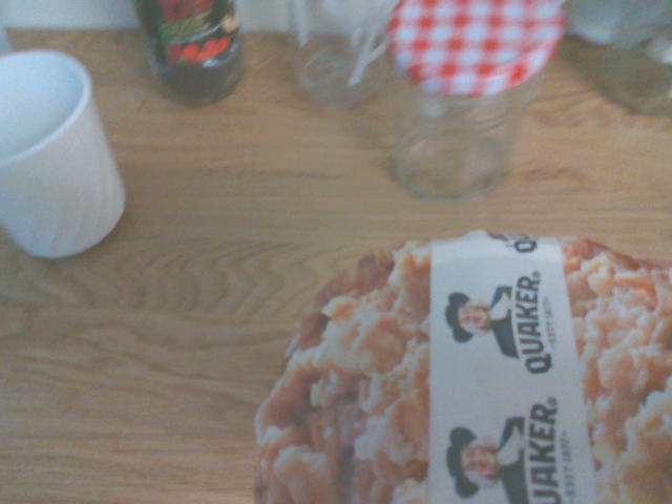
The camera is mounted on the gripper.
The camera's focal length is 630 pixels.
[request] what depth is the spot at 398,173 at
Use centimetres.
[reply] It's roughly 38.4 cm from the lens.
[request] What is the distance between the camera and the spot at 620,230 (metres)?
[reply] Estimated at 0.356 m.
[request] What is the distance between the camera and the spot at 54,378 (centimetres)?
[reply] About 33.7 cm from the camera.
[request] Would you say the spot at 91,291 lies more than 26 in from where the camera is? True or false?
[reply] false
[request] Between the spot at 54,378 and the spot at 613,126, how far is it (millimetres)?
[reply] Approximately 355 mm.
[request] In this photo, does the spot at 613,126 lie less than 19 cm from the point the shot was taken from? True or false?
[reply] false
